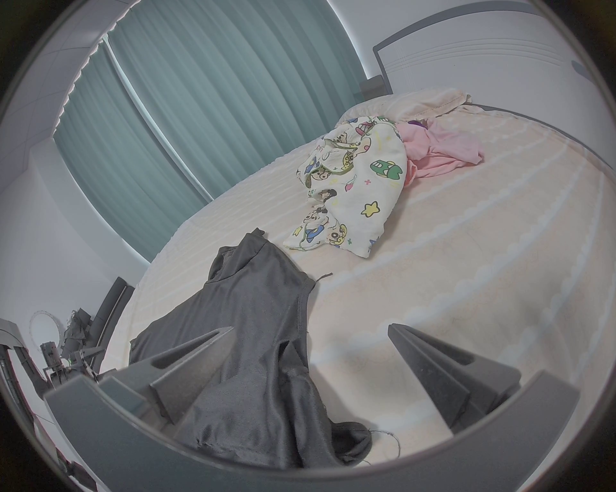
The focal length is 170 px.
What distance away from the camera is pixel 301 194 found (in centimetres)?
42.5

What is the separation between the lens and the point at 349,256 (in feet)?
0.71

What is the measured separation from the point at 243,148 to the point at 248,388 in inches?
62.54

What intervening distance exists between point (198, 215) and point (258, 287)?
1217mm

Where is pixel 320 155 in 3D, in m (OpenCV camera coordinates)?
(0.029, -0.204, 0.345)

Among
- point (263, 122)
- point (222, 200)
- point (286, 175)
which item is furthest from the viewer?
point (263, 122)

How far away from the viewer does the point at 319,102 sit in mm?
1113

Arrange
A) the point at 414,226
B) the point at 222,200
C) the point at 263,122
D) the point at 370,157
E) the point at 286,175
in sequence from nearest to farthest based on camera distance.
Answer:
the point at 414,226
the point at 370,157
the point at 286,175
the point at 222,200
the point at 263,122

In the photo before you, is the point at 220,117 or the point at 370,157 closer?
the point at 370,157

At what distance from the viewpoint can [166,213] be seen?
4.881 feet

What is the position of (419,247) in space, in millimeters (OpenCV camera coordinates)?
(133, 1, 175)

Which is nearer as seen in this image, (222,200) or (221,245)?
(221,245)

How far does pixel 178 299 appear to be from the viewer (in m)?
0.36

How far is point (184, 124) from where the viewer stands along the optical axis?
1020 millimetres

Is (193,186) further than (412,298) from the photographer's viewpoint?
Yes

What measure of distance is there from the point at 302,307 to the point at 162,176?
6.371ft

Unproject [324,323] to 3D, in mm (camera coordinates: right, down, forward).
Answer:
(19, 83, 171)

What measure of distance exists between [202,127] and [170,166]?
0.50m

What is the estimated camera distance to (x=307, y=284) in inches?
7.70

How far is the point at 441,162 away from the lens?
0.23 meters

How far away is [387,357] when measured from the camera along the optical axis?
120 mm

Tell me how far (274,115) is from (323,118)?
41.7 cm

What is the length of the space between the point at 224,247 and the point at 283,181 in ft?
1.22
